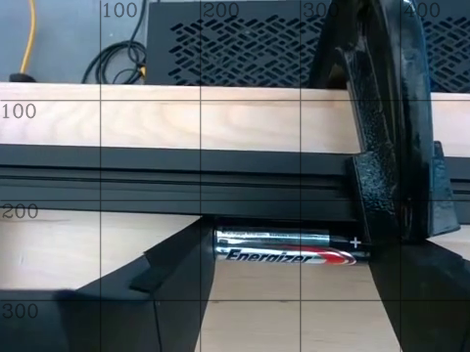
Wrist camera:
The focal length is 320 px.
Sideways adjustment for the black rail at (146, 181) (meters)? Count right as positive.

-0.041

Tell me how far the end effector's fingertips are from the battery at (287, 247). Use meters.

0.025

